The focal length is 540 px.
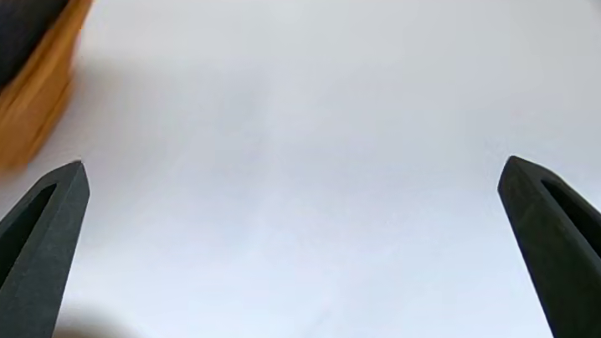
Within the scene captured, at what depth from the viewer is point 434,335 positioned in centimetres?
31.0

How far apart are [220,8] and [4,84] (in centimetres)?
28.7

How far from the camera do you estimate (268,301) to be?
1.035 ft

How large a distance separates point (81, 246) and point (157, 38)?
0.25 m

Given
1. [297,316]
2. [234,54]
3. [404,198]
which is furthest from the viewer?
[234,54]

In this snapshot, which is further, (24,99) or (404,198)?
(404,198)

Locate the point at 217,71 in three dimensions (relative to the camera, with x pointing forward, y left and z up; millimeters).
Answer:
(480, 75, 86)

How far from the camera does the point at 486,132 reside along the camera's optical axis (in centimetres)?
44.6

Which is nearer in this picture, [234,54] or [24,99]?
[24,99]

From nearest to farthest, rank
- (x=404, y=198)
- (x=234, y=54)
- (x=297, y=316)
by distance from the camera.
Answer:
(x=297, y=316), (x=404, y=198), (x=234, y=54)

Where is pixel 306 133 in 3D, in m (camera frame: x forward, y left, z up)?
(0.427, -0.004, 0.027)

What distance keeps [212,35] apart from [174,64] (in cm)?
5.8

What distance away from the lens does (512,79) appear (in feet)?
1.65

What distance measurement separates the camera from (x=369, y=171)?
0.40 m

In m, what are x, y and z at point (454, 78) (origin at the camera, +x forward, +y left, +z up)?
(0.496, -0.134, 0.079)

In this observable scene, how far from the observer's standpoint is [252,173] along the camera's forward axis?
391 mm

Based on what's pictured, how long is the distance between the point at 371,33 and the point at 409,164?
18.1 cm

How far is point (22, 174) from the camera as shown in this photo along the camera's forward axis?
0.37m

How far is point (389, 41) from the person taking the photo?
532mm

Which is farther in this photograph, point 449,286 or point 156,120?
point 156,120

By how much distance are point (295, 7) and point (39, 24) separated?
291mm

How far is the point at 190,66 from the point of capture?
481 millimetres

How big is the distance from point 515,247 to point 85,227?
0.920 ft
